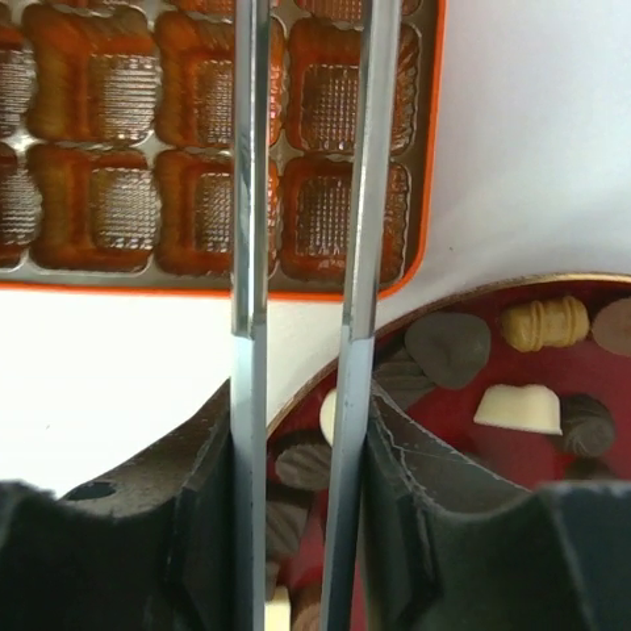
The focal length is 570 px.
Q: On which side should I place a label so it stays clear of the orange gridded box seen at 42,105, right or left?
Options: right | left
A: right
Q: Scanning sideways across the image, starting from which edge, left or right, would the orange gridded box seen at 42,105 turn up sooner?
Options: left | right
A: left
